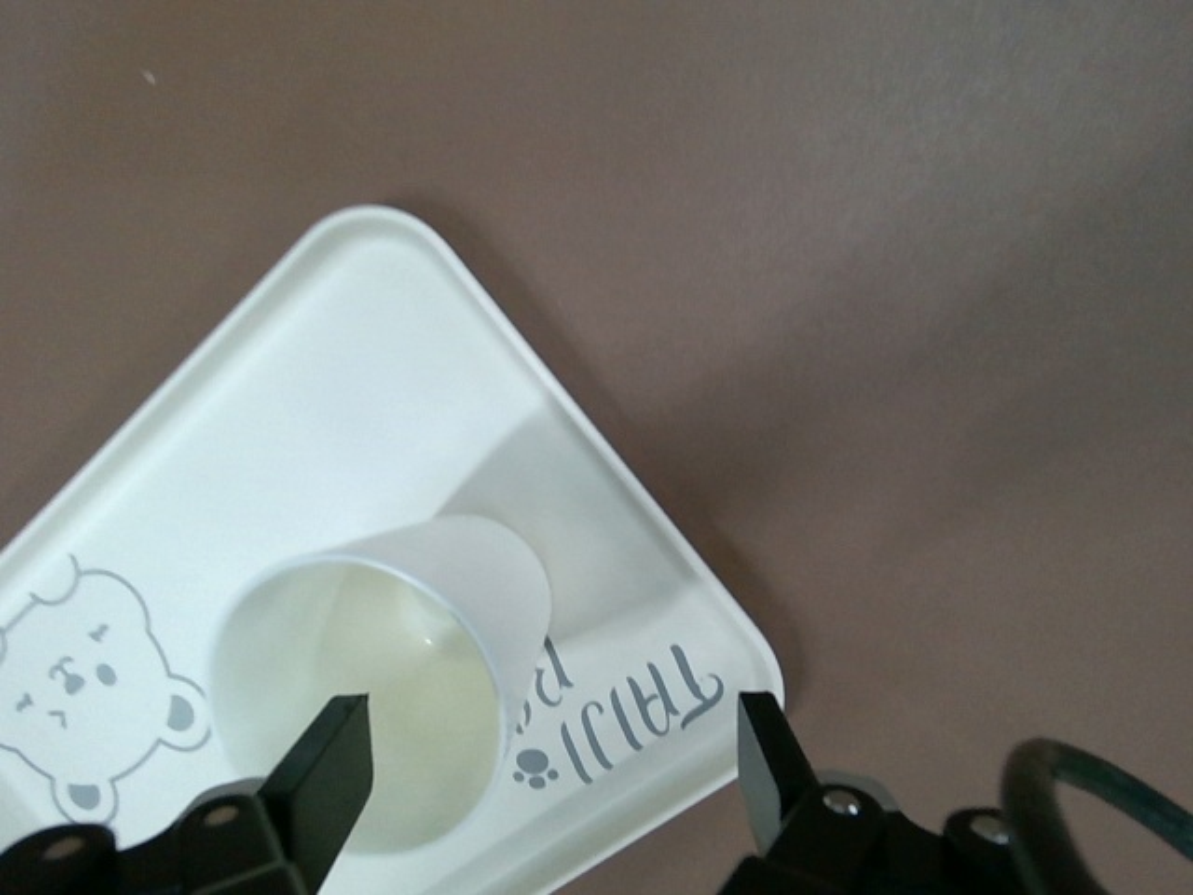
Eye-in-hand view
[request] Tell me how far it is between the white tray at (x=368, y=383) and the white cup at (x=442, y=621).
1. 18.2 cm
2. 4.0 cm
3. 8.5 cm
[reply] 3
